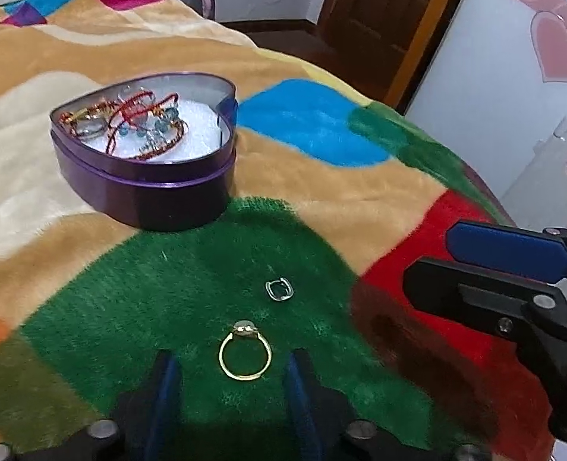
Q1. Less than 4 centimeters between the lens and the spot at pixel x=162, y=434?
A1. No

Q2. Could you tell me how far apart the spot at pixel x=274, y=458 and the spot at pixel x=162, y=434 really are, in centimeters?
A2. 4.0 centimeters or so.

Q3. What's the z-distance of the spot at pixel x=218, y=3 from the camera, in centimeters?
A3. About 153.1 centimeters from the camera.

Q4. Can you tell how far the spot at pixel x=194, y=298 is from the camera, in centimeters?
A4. Its depth is about 13.2 centimeters.

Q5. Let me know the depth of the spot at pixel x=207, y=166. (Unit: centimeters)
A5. Depth: 13.9 centimeters.

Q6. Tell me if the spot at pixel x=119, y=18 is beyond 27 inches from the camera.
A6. No

